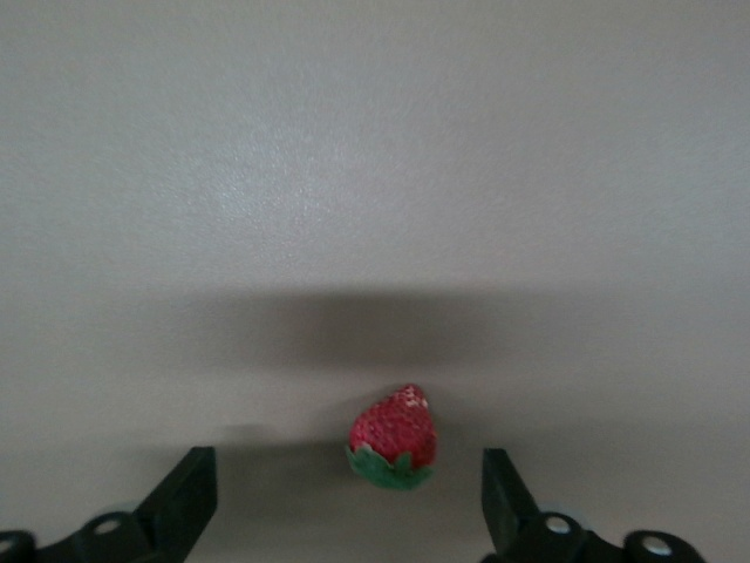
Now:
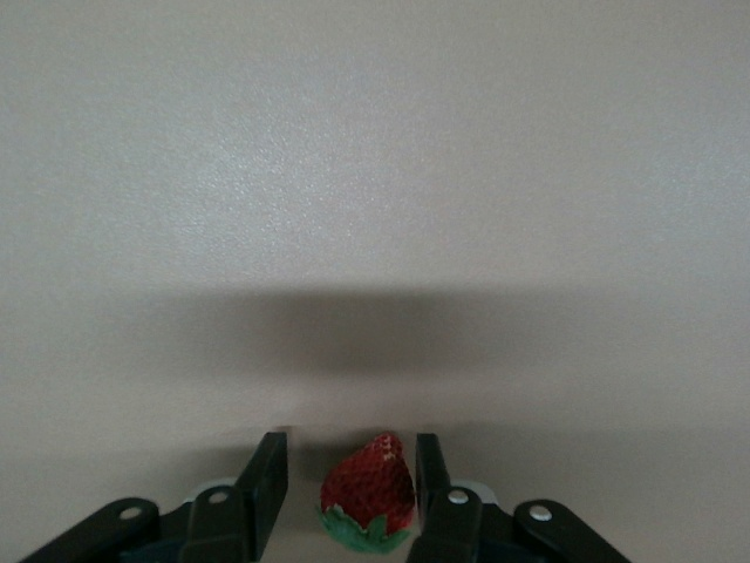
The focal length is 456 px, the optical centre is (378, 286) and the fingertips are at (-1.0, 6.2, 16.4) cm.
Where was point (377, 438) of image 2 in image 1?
[401, 388]
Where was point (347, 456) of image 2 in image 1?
[373, 404]
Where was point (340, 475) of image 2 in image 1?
[367, 421]
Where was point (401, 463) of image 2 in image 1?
[423, 410]
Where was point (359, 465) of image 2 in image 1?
[384, 411]
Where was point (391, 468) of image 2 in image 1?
[415, 413]
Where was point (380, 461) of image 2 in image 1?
[404, 407]
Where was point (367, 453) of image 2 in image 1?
[392, 401]
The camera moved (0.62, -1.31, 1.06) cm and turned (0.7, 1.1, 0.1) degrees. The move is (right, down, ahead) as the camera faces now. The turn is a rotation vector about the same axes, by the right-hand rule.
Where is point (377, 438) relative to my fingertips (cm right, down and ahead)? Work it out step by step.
Same point in image 1: (401, 388)
Lens distortion: small
Corrected for the turn = (401, 388) rotated by (-0.7, -1.1, -0.1) degrees = (392, 394)
Parallax in y = 394 - 438 = -44 px
Pixels from centre = 394 - 286 = 108 px
Depth = (focal length * move down - pixels from centre * move ahead) / parallax = (456 * (-1.31) - 108 * 1.06) / (-44) = (-597.36 - 114.48) / (-44) = -711.84 / (-44) = 16.2 cm
Right of the camera = (x - centre x) * depth / focal length = (377 - 378) * 16.2 / 456 = 0.0 cm
Down from the camera = (y - centre y) * depth / focal length = (438 - 286) * 16.2 / 456 = 5.4 cm
From the fingertips = (right, down, depth) - fingertips = (0.0, 5.4, 16.2) - (-1.0, 6.2, 16.4) = (1.0, -0.8, -0.2) cm
Between the fingers? yes
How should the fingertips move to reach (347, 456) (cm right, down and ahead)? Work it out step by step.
Same point in image 1: (373, 404)
Lens distortion: small
Corrected for the turn = (373, 404) rotated by (-0.7, -1.1, -0.1) degrees = (364, 410)
Parallax in y = 410 - 456 = -46 px
Pixels from centre = 410 - 286 = 124 px
Depth = (focal length * move down - pixels from centre * move ahead) / parallax = (456 * (-1.31) - 124 * 1.06) / (-46) = (-597.36 - 131.44) / (-46) = -728.8 / (-46) = 15.8 cm
Right of the camera = (x - centre x) * depth / focal length = (347 - 378) * 15.8 / 456 = -1.1 cm
Down from the camera = (y - centre y) * depth / focal length = (456 - 286) * 15.8 / 456 = 5.9 cm
From the fingertips = (right, down, depth) - fingertips = (-1.1, 5.9, 15.8) - (-1.0, 6.2, 16.4) = (-0.1, -0.3, -0.6) cm
Between the fingers? yes
